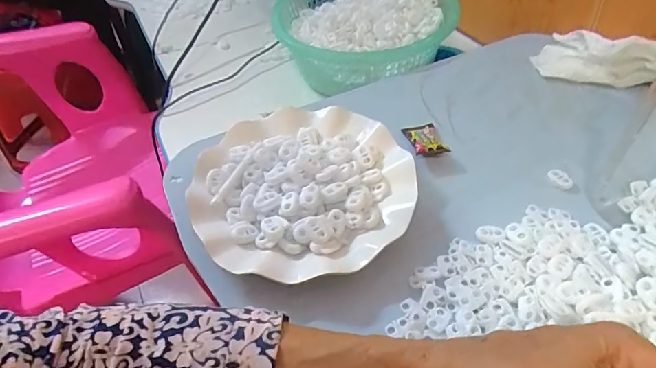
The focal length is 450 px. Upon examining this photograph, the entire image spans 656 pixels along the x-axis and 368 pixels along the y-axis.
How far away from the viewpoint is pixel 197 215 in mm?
359

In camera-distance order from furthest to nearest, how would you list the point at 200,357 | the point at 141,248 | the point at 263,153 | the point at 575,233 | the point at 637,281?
the point at 141,248 > the point at 263,153 > the point at 575,233 > the point at 637,281 > the point at 200,357

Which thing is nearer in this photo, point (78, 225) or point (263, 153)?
point (263, 153)

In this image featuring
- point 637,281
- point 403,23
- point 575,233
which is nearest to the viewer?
point 637,281

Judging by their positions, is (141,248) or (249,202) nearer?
(249,202)

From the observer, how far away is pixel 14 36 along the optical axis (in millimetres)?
897

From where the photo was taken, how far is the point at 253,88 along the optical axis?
68.6cm

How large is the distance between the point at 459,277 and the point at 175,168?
27.3 centimetres

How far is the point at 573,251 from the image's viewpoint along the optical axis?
332 millimetres

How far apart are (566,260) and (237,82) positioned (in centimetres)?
50.5

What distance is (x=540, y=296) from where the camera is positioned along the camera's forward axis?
1.002 ft

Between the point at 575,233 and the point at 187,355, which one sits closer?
the point at 187,355

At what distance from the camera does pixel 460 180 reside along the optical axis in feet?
1.308

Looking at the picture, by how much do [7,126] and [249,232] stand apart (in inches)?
73.05

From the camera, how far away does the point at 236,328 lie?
25.6cm

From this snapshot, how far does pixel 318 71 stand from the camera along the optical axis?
577 millimetres

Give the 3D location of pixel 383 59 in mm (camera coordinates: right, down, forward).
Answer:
(65, -147, 529)

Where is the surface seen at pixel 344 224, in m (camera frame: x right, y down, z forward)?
(0.012, 0.031, 0.344)

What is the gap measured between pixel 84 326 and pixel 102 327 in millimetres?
12

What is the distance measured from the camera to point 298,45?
0.593 meters

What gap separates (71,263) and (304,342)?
1.811 ft

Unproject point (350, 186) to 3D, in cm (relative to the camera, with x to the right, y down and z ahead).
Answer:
(1.8, 0.2, 36.5)

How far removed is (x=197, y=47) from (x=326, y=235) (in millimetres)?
575
